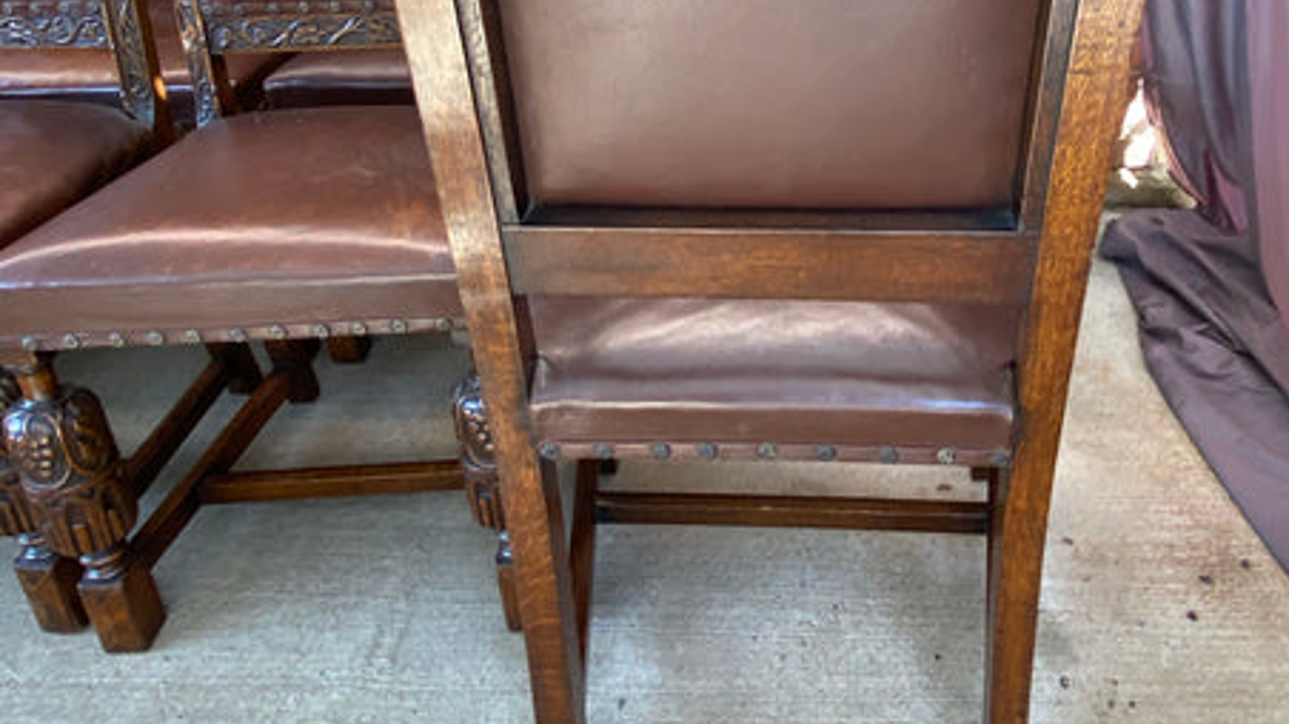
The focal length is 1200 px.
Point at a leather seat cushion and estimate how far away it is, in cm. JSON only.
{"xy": [777, 371], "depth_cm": 103.4}
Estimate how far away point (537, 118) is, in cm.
94.1
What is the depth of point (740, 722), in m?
1.322
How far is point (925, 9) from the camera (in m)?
0.867
